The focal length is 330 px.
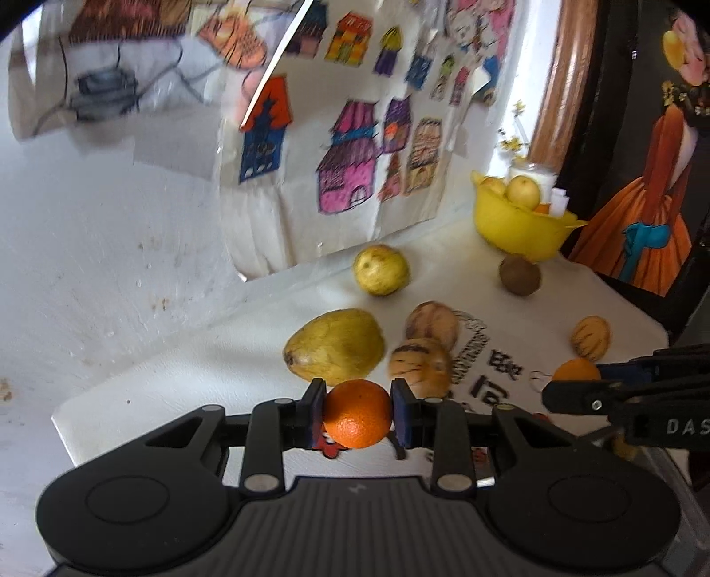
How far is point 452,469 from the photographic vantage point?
6.3 cm

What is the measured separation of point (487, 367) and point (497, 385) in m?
0.023

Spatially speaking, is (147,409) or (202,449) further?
(147,409)

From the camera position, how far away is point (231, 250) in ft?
0.727

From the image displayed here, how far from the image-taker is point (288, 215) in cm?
26.0

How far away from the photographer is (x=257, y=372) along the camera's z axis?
0.232 meters

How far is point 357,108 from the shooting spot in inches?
9.97

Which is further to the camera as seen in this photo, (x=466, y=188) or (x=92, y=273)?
(x=466, y=188)

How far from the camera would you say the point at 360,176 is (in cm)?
30.7

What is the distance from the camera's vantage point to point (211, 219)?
21.5cm

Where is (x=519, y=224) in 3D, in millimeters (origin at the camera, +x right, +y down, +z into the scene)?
(247, -128, 449)

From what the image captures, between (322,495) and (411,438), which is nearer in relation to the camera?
(322,495)

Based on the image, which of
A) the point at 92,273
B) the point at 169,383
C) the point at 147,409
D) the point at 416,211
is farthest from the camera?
the point at 416,211

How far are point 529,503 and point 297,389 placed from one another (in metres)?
0.197

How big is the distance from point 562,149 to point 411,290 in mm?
464

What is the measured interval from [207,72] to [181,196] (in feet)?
0.277

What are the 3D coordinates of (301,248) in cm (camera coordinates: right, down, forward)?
(-4.9, -5.2, 27.9)

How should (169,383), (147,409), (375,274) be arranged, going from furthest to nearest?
(375,274), (169,383), (147,409)

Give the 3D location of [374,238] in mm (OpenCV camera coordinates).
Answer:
(19, -80, 371)

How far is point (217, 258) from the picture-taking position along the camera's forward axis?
23.7 cm

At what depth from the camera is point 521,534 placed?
0.042 meters

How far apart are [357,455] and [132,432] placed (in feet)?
0.490

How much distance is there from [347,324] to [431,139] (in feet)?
0.953
